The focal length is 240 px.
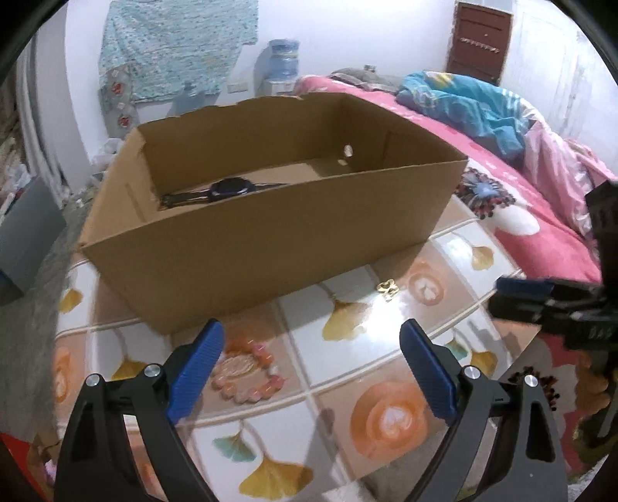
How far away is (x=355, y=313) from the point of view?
0.634 feet

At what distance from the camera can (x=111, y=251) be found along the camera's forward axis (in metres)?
0.089

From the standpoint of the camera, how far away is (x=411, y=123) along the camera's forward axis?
0.693 ft

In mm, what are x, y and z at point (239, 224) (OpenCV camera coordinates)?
(-35, -18, 116)

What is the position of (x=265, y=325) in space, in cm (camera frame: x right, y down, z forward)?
(-3.5, 5.1, 18.2)

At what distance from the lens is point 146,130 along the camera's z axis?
0.202 m

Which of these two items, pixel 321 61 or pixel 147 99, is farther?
pixel 321 61

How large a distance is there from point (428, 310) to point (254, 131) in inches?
11.56

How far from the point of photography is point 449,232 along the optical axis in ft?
0.859

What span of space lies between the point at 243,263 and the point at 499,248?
31.5 cm

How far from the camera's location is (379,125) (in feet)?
0.838

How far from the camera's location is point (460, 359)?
166 millimetres

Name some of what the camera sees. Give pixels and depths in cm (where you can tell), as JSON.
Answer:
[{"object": "brown cardboard box", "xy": [270, 228], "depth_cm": 12.9}, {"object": "dark watch", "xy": [228, 188], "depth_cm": 26.5}, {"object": "pink bead bracelet", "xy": [247, 373]}, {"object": "water dispenser", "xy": [284, 66]}, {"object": "pink floral bed", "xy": [522, 201]}]

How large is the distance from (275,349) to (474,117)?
757mm

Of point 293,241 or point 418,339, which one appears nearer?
point 418,339

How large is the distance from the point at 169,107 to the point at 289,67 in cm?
102.2

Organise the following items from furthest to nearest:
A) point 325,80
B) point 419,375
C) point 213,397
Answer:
point 325,80, point 213,397, point 419,375

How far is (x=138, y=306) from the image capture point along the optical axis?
0.417 ft
